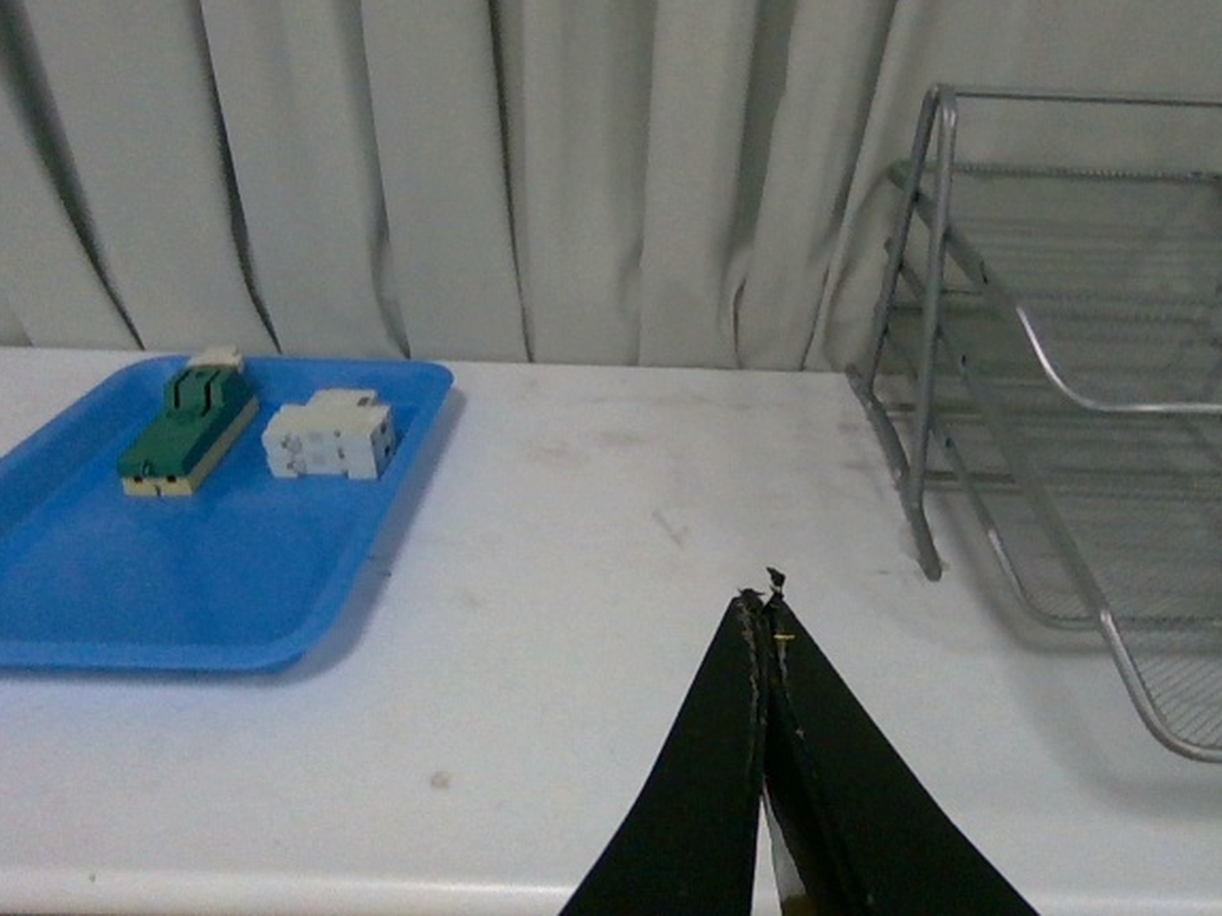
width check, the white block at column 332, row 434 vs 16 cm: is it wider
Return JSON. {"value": false}
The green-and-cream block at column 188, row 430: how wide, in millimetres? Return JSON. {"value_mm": 52}
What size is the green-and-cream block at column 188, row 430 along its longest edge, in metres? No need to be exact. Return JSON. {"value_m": 0.12}
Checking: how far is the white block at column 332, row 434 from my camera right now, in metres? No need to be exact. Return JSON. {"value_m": 0.55}
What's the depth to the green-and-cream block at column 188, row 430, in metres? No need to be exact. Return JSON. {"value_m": 0.56}
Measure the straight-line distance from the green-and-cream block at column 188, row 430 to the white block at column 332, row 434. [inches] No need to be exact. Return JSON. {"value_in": 4}
